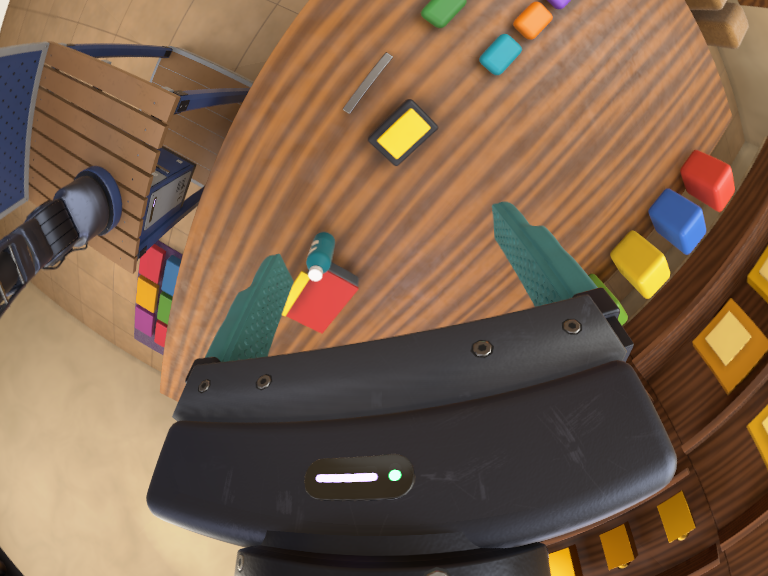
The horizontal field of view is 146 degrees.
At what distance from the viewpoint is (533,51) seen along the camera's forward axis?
0.479m

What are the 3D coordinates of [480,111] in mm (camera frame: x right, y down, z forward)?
(217, -397, 576)

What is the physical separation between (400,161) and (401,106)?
12.0 centimetres

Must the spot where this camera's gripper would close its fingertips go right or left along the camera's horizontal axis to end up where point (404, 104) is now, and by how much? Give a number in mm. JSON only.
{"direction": "right", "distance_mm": 41}

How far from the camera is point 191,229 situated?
2.330 ft

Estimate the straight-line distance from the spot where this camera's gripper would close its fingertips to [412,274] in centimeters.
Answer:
68.4

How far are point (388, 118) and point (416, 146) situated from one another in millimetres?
84

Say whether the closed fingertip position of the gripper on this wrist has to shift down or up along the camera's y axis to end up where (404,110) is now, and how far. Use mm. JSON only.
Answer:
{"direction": "up", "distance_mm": 337}

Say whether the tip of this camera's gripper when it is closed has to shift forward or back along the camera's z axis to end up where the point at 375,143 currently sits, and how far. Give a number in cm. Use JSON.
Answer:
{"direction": "forward", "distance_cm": 42.8}

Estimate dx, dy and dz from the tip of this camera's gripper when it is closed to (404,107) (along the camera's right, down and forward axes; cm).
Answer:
(4.0, -34.2, 38.5)

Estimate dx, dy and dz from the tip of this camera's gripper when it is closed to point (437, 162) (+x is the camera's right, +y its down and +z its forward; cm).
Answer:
(12.2, -26.7, 49.8)

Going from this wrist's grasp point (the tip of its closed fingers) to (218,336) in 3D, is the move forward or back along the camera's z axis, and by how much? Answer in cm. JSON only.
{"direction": "back", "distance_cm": 4.4}

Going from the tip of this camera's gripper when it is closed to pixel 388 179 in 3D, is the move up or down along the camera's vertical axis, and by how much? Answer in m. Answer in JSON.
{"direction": "up", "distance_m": 0.229}

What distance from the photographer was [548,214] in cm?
72.9

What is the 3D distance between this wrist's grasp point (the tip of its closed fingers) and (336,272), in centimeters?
62.9

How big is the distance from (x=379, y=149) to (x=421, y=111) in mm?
120

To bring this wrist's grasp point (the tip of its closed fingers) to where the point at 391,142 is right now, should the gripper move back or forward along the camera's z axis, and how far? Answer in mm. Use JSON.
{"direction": "forward", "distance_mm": 417}

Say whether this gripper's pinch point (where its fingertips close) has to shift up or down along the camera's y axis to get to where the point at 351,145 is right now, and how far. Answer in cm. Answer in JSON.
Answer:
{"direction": "up", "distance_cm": 29.5}

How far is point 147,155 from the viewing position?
521mm

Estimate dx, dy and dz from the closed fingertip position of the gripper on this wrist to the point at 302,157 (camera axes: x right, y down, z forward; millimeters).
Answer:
(-187, -275, 478)
